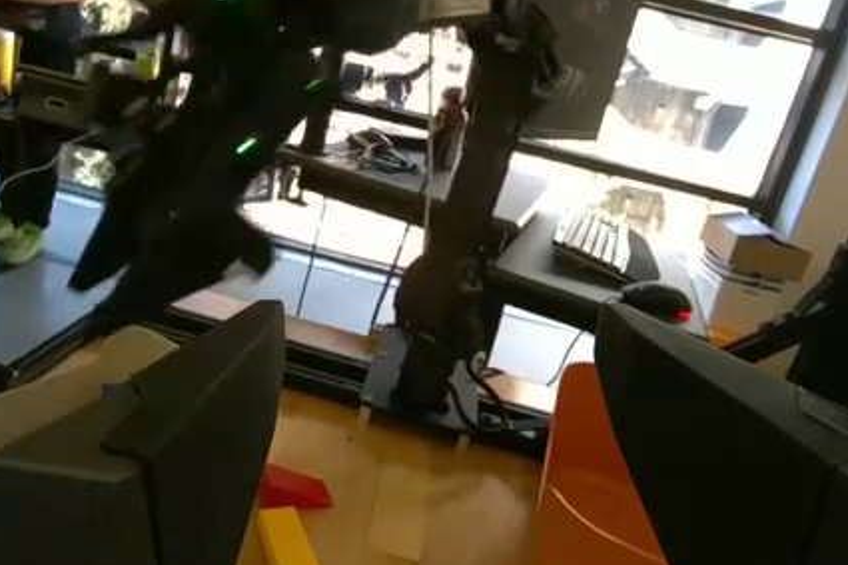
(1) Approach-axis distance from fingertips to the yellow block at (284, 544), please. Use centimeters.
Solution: 27.3 centimeters
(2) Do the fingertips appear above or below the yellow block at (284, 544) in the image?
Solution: above
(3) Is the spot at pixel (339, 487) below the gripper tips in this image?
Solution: yes
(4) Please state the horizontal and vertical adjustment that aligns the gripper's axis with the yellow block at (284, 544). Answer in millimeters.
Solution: left: 81 millimeters / down: 336 millimeters
